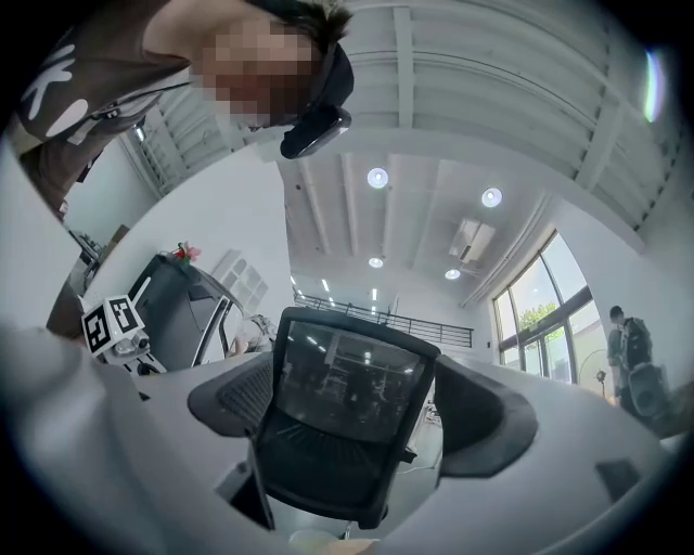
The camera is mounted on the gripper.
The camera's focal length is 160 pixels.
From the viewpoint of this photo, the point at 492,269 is 165.1 in away.
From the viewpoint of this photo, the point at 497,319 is 168.8 in away.
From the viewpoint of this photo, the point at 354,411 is 15.1 in away.
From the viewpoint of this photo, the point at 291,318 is 18.2 in away.
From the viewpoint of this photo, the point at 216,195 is 47.9 in away.
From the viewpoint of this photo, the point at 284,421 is 15.3 in away.
